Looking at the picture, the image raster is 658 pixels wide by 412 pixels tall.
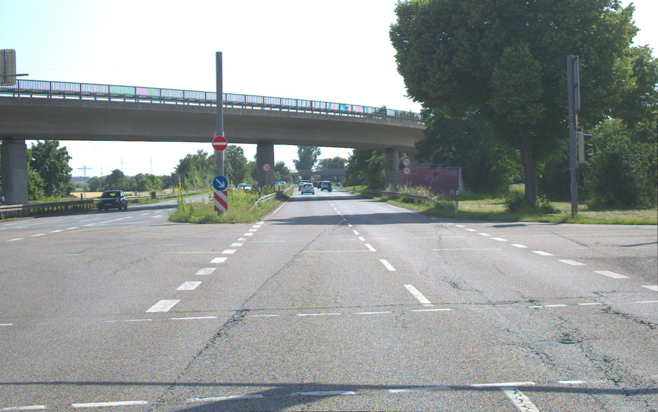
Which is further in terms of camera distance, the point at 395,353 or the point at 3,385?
the point at 395,353

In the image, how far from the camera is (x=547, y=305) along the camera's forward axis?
1463cm

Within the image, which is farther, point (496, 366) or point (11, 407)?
point (496, 366)

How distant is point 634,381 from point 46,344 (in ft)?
17.8

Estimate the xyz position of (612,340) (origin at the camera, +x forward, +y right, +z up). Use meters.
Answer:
(11.39, 2.77, -1.34)

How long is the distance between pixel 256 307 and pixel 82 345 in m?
3.67

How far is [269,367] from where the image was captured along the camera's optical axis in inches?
378

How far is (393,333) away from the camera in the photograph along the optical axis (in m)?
12.0

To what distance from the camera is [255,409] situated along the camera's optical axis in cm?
785

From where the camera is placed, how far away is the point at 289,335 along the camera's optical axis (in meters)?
11.8

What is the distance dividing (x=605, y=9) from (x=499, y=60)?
5143 mm

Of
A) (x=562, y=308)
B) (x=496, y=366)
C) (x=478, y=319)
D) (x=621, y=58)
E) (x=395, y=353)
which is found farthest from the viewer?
(x=621, y=58)

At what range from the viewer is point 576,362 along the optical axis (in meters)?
10.1

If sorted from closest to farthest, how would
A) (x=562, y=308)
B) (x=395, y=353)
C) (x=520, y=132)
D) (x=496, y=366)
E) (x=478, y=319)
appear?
(x=496, y=366)
(x=395, y=353)
(x=478, y=319)
(x=562, y=308)
(x=520, y=132)

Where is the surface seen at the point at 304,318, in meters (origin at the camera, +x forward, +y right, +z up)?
(13.23, -0.25, -1.30)

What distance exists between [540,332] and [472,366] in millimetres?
2327

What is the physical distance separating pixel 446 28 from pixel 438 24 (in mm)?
414

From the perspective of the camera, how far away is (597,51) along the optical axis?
5263 centimetres

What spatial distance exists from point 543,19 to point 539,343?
44.4 meters

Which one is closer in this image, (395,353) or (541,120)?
(395,353)

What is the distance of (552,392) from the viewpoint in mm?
8615

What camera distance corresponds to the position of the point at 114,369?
9.61m

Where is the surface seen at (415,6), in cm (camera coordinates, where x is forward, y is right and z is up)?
(5486, 416, 907)
